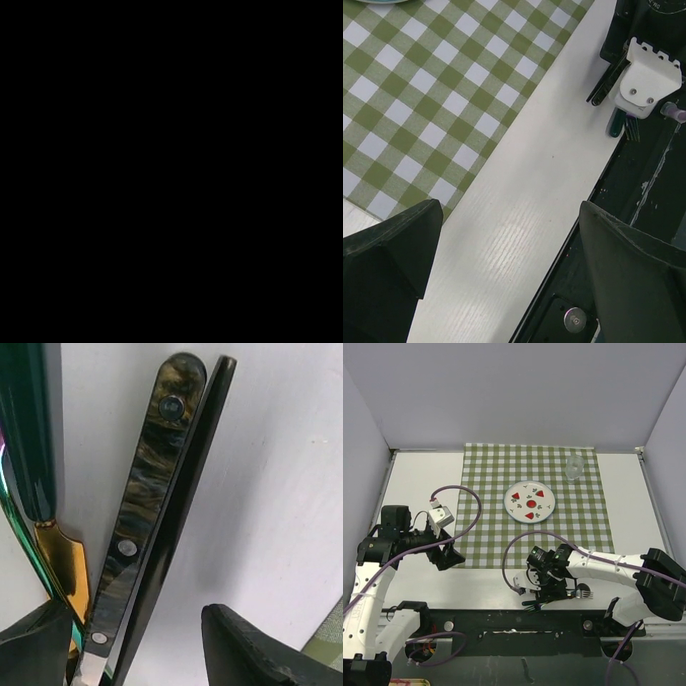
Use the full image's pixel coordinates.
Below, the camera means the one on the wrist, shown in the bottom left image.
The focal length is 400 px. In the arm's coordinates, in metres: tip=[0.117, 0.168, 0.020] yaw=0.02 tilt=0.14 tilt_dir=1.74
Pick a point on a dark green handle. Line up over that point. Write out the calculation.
Dark green handle: pixel (17, 408)
Where the gripper would land: (134, 605)
Gap right in the image ≈ -0.028 m
Gap up in the image ≈ 0.076 m
Image right, in the arm's axes = (cos(yaw), sin(yaw)) = (cos(0.02), sin(0.02)) = (1.000, 0.020)
Image up, in the arm's axes = (-sin(yaw), cos(yaw)) = (-0.020, 1.000)
Move = gap right × image right + gap up × image up = -0.028 × (1.000, 0.020) + 0.076 × (-0.020, 1.000) = (-0.030, 0.075) m
New position = tip + move = (0.117, 0.168) + (-0.030, 0.075) = (0.087, 0.243) m
Distance to move = √((-0.030)² + 0.075²) = 0.081 m
Already lined up (within 0.02 m)? 0.081 ≥ 0.02, so no
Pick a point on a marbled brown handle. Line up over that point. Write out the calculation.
Marbled brown handle: pixel (144, 490)
Where the gripper would land: (134, 605)
Gap right in the image ≈ 0.003 m
Gap up in the image ≈ 0.052 m
Image right, in the arm's axes = (cos(yaw), sin(yaw)) = (cos(0.02), sin(0.02)) = (1.000, 0.020)
Image up, in the arm's axes = (-sin(yaw), cos(yaw)) = (-0.020, 1.000)
Move = gap right × image right + gap up × image up = 0.003 × (1.000, 0.020) + 0.052 × (-0.020, 1.000) = (0.002, 0.052) m
New position = tip + move = (0.117, 0.168) + (0.002, 0.052) = (0.119, 0.220) m
Distance to move = √(0.002² + 0.052²) = 0.052 m
Already lined up (within 0.02 m)? 0.052 ≥ 0.02, so no
